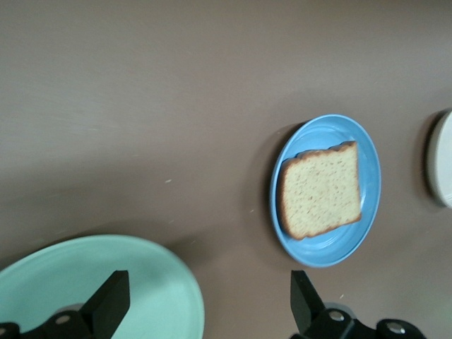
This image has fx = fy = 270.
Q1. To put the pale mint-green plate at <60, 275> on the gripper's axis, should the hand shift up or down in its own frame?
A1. down

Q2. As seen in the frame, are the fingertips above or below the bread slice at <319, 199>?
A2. Below

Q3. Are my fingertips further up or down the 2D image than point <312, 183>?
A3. Down

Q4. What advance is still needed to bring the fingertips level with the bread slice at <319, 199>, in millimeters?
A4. 187

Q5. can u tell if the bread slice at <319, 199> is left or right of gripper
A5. right

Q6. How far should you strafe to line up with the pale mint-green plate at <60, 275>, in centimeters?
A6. left: 13.2

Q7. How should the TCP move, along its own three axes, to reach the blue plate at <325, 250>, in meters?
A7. right: 0.143, then down: 0.062, then forward: 0.203

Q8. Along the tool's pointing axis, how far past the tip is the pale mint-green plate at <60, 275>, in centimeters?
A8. 6.2

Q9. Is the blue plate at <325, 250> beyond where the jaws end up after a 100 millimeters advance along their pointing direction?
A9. Yes

